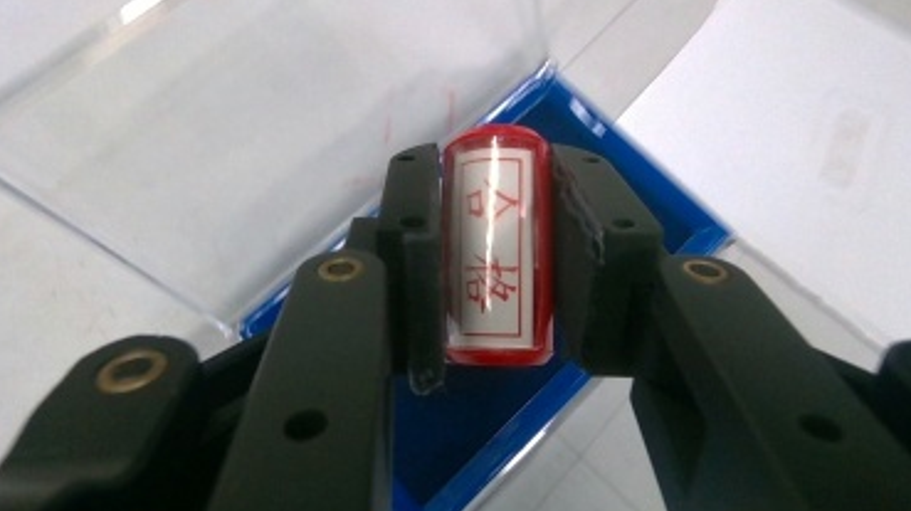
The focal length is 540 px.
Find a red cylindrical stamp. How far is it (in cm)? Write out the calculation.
Position in the image: (497, 156)
Opposite edges: (495, 126), (499, 363)
Apparent span = sqrt((499 - 495)^2 + (363 - 126)^2) = 237 px
Actual span: about 4.7 cm
Distance from the camera = focal length * actual span / apparent span = 540 * 4.7 / 237 = 10.7 cm
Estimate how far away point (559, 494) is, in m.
0.162
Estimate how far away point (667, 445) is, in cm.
7.6
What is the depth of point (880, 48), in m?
0.204
